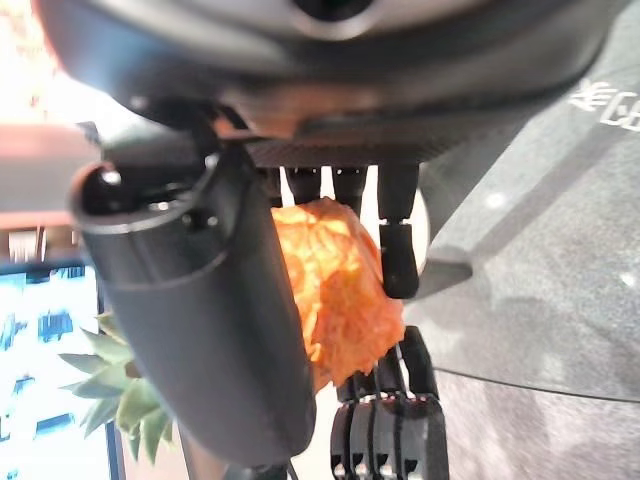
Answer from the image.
> distance from camera to the point at x=419, y=408?
(1) 257mm (2) 400mm (3) 165mm
3
> distance from camera to the point at x=610, y=164?
(1) 236mm (2) 453mm
2
> distance from camera to the point at x=551, y=251?
(1) 527mm (2) 293mm
1
> distance from camera to the point at x=210, y=373?
(1) 196mm (2) 111mm (3) 63mm (4) 35mm
3
> distance from camera to the point at x=497, y=324?
(1) 293mm (2) 611mm
2
> distance from camera to the point at x=538, y=438?
(1) 569mm (2) 317mm (3) 177mm (4) 1019mm
1
> The point at x=359, y=195 is how far from the camera?
(1) 319mm (2) 149mm (3) 684mm
2
